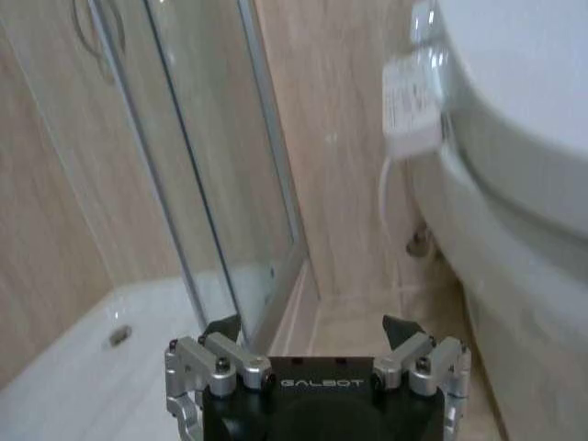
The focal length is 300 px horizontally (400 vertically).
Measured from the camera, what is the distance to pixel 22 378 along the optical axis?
3.015 ft

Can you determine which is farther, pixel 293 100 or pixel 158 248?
pixel 158 248

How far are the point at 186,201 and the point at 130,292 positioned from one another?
806 mm

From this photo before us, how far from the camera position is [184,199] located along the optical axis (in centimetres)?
60.5

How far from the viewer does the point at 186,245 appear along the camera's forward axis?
1.957 feet

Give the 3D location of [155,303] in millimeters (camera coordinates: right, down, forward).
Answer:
(-542, 226, 1135)

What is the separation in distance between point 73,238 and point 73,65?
0.462m

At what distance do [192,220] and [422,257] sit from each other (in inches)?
27.42

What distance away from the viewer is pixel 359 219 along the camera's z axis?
37.43 inches

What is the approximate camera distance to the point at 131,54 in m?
0.524

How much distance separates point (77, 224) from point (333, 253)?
3.188 feet

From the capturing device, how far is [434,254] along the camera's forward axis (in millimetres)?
924

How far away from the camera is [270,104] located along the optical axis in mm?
878

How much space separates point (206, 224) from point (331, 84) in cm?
47.0

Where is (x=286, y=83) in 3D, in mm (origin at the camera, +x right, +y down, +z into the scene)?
(-34, -314, 883)

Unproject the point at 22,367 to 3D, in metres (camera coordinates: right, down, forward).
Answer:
(-0.863, 0.337, 0.931)

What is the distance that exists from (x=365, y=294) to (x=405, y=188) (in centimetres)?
31.1

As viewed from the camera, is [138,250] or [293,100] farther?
[138,250]

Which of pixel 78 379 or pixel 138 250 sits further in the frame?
pixel 138 250

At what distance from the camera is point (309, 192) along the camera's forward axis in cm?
96.7

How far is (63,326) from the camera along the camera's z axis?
105.2cm
